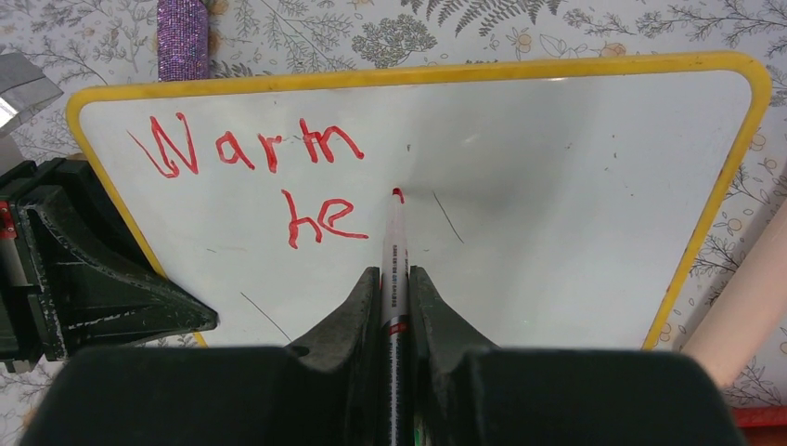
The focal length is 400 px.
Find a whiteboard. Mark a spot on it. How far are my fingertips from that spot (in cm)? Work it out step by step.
Where the fingertips would meet: at (395, 277), depth ≈ 14.9 cm
Whiteboard: at (556, 208), depth ≈ 18.4 cm
Ahead = object depth − fingertip depth = 18.4 − 14.9 = 3.5 cm
Right of the fingertips ≈ 7.4 cm
Down from the fingertips ≈ -2.7 cm
Straight-line distance = √(ahead² + right² + down²) = √(3.5² + 7.4² + (-2.7)²) = 8.6 cm
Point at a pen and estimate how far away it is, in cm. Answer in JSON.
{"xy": [394, 427], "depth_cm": 8.4}
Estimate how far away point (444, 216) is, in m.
0.195
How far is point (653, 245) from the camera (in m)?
0.189
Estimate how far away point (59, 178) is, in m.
0.219
